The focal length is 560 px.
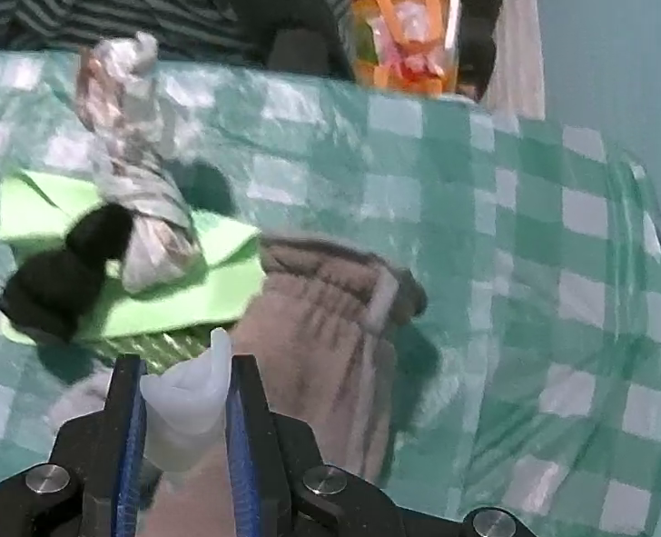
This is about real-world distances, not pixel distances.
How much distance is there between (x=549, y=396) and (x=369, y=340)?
126 mm

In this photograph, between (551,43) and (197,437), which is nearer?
(197,437)

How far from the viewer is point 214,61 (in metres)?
0.574

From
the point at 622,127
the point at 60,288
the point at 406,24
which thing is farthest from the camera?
the point at 406,24

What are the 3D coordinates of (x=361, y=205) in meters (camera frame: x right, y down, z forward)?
(0.019, -0.037, 0.338)

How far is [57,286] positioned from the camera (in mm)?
263

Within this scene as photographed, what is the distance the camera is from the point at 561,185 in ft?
1.163

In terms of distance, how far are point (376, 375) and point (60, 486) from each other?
19.7cm

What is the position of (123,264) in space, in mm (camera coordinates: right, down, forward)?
(-111, -1, 285)

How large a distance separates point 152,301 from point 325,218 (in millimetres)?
112

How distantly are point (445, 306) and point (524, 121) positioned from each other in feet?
0.497

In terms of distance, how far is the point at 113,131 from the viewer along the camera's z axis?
0.286 m

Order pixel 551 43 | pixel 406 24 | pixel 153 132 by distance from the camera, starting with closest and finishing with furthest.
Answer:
1. pixel 153 132
2. pixel 551 43
3. pixel 406 24

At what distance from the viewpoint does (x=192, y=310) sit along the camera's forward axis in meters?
0.286

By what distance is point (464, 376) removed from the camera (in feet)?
0.991

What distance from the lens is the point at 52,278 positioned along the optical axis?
0.863 feet

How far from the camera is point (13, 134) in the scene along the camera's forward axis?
338 millimetres

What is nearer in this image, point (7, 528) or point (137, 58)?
point (7, 528)

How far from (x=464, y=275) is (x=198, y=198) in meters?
0.167

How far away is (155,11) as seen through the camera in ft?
1.715

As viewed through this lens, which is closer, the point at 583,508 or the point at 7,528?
the point at 7,528

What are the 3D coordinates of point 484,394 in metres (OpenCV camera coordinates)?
(0.088, 0.069, 0.299)

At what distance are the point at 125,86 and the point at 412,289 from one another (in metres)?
0.184
